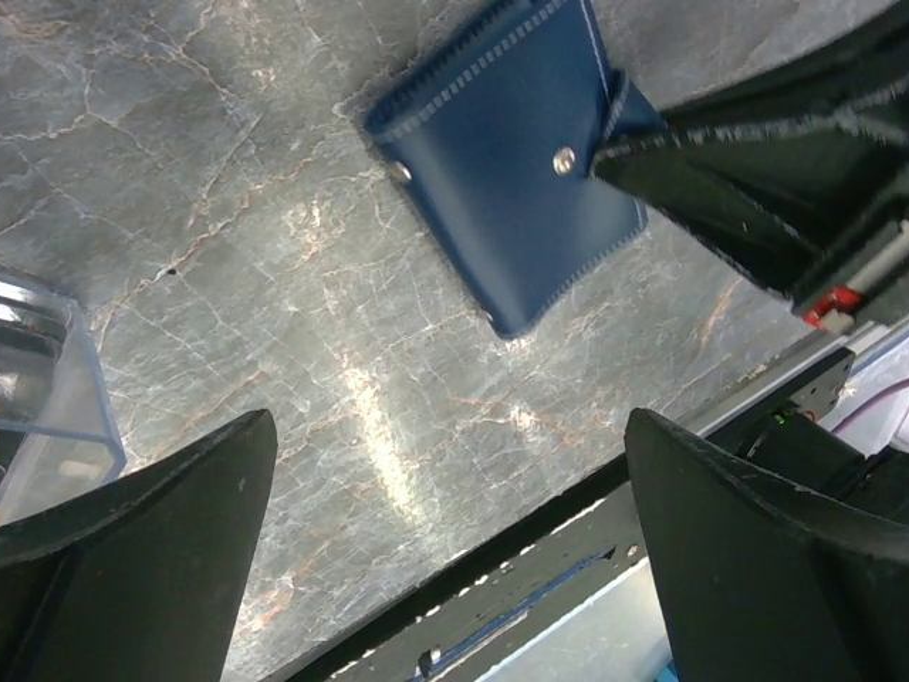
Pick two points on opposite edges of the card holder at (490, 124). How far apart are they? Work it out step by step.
True size ~ 8.3 cm
Opposite edges: (427, 221), (632, 86)
Apparent size = sqrt((632 - 427)**2 + (221 - 86)**2) = 245 px
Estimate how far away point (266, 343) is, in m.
0.201
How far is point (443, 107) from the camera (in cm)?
17.8
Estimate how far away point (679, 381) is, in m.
0.367
